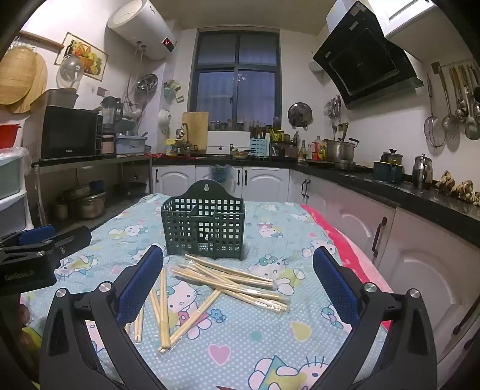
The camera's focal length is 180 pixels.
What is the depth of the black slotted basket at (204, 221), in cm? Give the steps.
Real span ≈ 17.5 cm
Edge pixels: (161, 214), (244, 221)
Apparent span = sqrt((244 - 161)^2 + (221 - 214)^2) = 83 px
Distance from the camera = focal length * real span / apparent span = 180 * 17.5 / 83 = 38.0 cm
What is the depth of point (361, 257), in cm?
36.7
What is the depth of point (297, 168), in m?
1.35
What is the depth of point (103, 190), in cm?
105.7
